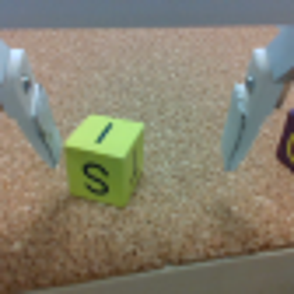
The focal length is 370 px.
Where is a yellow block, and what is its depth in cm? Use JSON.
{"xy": [103, 159], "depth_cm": 18.8}
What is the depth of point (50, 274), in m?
0.170
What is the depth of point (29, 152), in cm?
24.2
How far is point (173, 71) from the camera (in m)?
0.352
